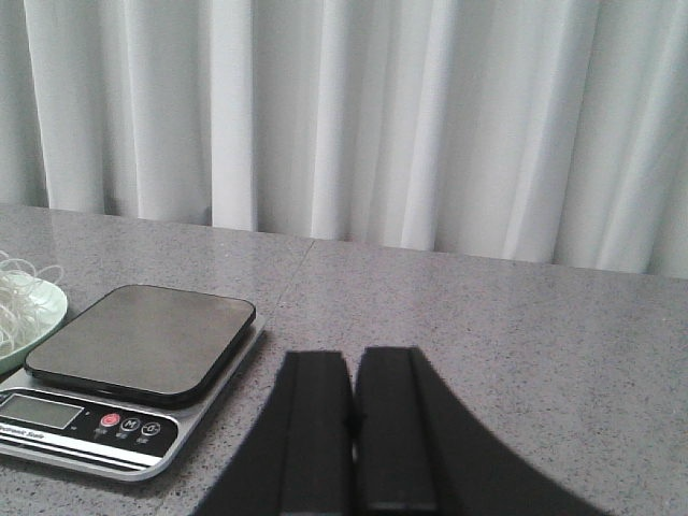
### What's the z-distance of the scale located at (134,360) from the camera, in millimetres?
391 millimetres.

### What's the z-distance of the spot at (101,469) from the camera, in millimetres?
313 millimetres.

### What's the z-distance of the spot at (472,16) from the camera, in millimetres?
652 millimetres.

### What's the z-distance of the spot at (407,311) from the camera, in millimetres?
564 millimetres.

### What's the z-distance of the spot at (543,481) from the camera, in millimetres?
69 millimetres.

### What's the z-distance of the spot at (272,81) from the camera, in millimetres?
701 millimetres.

